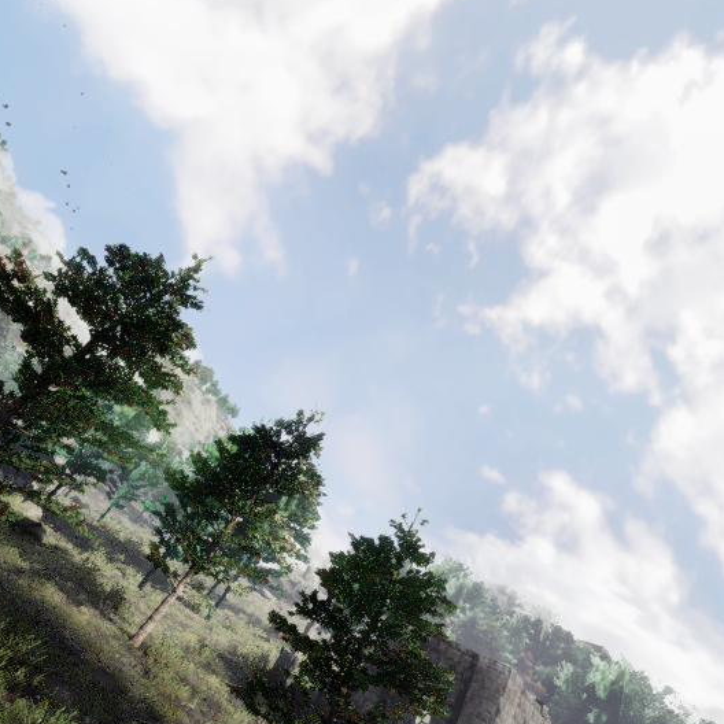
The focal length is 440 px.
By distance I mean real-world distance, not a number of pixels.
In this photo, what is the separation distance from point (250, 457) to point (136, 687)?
8.45 metres

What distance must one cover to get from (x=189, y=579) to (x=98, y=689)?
6.26 m

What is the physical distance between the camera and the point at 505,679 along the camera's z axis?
16.6m

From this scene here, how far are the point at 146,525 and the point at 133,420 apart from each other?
54.5m

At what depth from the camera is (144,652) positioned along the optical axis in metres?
16.0

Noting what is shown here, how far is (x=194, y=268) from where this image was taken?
46.2 feet

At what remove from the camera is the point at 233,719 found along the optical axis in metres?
14.6

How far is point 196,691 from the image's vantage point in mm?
15319

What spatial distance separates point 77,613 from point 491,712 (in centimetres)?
1509

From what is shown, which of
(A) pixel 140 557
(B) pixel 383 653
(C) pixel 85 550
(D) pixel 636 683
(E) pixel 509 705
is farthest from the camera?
(D) pixel 636 683

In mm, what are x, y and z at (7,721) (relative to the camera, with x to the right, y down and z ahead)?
(-6581, 6677, 7815)

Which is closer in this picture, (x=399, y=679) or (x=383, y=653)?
(x=383, y=653)

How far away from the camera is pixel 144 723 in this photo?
448 inches

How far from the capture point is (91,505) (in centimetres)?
6208

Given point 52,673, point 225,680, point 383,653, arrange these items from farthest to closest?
point 225,680 → point 52,673 → point 383,653

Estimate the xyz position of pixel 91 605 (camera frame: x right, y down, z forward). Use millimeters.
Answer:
(-10890, 9776, 17075)

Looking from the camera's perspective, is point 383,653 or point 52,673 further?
point 52,673

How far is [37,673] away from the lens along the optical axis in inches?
388

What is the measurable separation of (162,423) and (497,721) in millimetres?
15736

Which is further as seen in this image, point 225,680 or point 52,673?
point 225,680

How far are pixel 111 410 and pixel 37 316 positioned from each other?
2239cm

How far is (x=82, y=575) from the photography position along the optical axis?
1887 centimetres

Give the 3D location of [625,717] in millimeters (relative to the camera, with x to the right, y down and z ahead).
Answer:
(25588, 34761, 43776)
